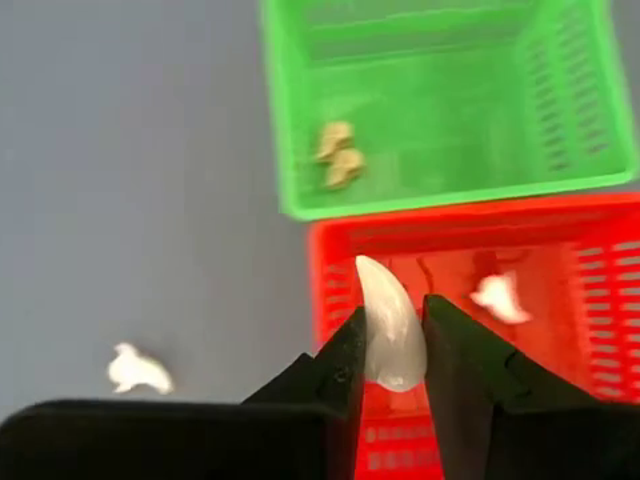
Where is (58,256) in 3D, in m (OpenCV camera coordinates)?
(-0.146, 0.009, 0.245)

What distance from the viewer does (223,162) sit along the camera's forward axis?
0.812 ft

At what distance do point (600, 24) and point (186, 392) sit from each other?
10.64 inches

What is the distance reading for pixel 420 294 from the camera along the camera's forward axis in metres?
0.231

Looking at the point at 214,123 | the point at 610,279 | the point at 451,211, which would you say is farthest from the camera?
the point at 214,123

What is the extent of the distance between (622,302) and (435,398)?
6.57 inches

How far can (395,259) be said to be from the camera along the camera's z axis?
23.4 cm

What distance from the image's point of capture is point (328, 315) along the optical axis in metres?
0.185

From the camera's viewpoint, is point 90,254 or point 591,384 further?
point 90,254

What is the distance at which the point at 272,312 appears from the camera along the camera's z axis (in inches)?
9.25

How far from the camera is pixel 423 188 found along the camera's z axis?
0.237 m

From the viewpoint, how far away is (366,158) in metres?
0.241

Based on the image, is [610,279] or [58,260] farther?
[58,260]

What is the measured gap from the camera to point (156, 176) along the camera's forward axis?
0.248 meters

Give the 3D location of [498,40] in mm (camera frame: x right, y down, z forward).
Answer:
(101, -113, 241)

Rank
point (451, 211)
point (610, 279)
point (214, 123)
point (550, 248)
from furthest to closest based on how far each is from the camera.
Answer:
point (214, 123) → point (550, 248) → point (610, 279) → point (451, 211)

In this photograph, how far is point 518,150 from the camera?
23.8cm

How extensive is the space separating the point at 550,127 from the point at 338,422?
0.747ft

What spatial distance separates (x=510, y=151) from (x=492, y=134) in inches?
0.54

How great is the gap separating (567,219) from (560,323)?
0.214 feet

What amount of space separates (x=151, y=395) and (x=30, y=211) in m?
0.125

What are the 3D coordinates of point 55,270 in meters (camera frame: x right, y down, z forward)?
(-0.147, 0.017, 0.244)
